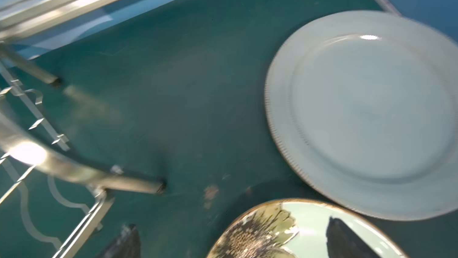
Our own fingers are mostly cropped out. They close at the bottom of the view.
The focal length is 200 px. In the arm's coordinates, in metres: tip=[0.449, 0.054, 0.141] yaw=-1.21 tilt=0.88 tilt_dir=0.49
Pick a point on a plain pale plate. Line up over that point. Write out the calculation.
Plain pale plate: at (383, 113)
Spot straight below the gripper: (243, 226)
Gap right in the picture ≈ 0.156 m
Gap up in the picture ≈ 0.107 m
Picture right, in the arm's axes = (cos(yaw), sin(yaw)) = (cos(-1.21), sin(-1.21)) = (0.353, -0.936)
Picture up, in the arm's axes = (-sin(yaw), cos(yaw)) = (0.936, 0.353)
Move = gap right * picture right + gap up * picture up = 0.156 * (0.353, -0.936) + 0.107 * (0.936, 0.353) = (0.155, -0.108) m
Goal = tip + move = (0.449, 0.054) + (0.155, -0.108) = (0.604, -0.054) m
Distance to move = sqrt(0.155^2 + (-0.108)^2) = 0.189 m
Already lined up (within 0.02 m)? 0.189 >= 0.02, so no
